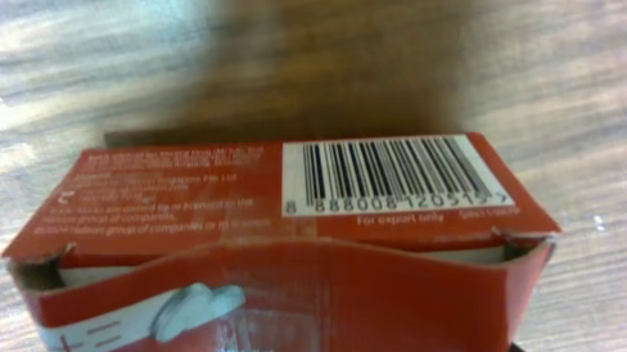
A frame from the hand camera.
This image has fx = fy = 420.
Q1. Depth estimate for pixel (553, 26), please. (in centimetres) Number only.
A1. 7.3

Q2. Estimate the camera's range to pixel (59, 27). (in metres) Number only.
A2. 0.067

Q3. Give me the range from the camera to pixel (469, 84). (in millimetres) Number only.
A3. 77

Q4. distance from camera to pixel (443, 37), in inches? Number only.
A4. 2.9

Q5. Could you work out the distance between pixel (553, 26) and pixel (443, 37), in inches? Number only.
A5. 0.7

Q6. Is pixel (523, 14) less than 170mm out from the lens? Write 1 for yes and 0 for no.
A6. 1

